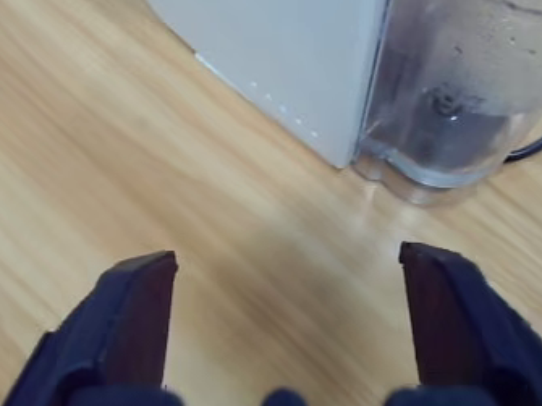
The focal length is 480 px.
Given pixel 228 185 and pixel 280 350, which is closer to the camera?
pixel 280 350

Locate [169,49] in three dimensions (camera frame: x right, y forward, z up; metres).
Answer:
(-0.066, 0.334, 0.099)

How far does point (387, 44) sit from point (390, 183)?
9.9 centimetres

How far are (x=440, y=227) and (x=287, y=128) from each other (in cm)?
10.9

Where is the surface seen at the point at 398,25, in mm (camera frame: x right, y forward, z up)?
(46, 184, 63)

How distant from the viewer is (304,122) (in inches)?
11.04

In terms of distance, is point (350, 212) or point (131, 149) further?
point (131, 149)

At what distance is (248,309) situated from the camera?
10.24 inches

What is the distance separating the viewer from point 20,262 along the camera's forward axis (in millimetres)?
277

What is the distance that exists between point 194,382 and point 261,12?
18.5cm

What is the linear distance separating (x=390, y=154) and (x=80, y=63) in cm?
21.1

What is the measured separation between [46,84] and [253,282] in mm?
189

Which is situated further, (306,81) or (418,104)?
(306,81)

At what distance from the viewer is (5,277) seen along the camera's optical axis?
27.4 centimetres

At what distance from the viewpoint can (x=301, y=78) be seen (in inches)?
9.85

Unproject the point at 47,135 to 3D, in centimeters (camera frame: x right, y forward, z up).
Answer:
(-13.8, 31.2, 4.1)

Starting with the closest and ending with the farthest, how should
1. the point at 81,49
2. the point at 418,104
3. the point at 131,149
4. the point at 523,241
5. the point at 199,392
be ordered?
the point at 418,104, the point at 199,392, the point at 523,241, the point at 131,149, the point at 81,49

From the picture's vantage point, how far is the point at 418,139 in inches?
9.15

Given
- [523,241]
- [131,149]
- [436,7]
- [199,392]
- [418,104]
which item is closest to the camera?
[436,7]

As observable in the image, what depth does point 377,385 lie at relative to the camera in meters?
0.240

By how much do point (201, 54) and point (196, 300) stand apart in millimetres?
158

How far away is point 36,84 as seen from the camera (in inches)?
12.88

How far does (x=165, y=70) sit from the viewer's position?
0.328m
